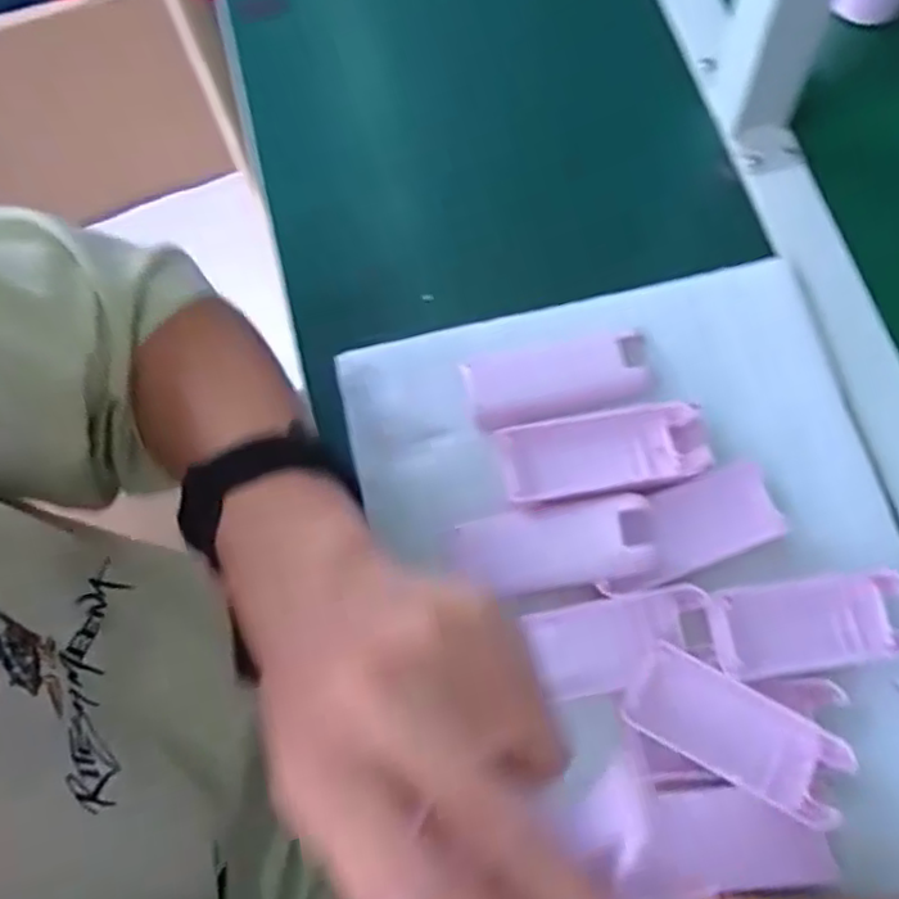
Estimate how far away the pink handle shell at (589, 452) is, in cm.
41.1
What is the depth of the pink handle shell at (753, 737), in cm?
36.0
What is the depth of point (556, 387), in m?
0.42
